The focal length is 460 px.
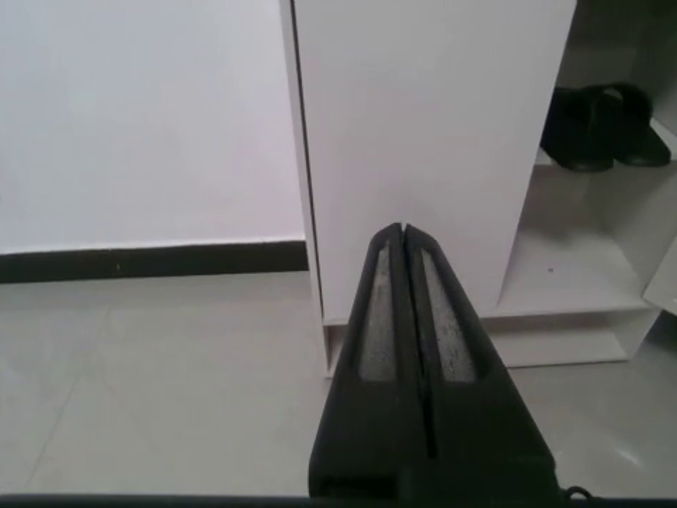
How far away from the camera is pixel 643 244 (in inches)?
21.09

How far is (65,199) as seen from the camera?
67.5cm

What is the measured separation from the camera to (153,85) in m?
0.582

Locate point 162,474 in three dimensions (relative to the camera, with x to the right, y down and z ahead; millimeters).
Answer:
(-201, 254, 535)

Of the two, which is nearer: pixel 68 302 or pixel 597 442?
pixel 597 442

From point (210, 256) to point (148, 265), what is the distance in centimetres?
9.9

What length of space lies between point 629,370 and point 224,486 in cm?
54.8

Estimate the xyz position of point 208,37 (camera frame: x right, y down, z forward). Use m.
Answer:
(-0.151, -0.252, 0.548)

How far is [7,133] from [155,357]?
346 millimetres

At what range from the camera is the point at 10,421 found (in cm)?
59.3

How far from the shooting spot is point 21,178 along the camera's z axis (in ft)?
2.145

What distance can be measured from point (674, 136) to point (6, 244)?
90.3cm

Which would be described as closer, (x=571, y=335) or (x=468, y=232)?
(x=468, y=232)

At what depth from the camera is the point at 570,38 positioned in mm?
535

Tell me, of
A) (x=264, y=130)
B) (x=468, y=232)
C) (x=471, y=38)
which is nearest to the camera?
(x=471, y=38)

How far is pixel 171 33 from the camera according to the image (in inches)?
21.48

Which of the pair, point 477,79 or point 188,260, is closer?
point 477,79

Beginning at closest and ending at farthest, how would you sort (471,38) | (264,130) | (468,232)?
1. (471,38)
2. (468,232)
3. (264,130)

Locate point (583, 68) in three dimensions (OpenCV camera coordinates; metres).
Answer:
(0.303, -0.230, 0.554)

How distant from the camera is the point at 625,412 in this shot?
1.856ft

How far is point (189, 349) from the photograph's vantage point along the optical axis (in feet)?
2.152

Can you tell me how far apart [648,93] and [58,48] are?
691mm

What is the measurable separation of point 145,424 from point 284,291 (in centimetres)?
25.9
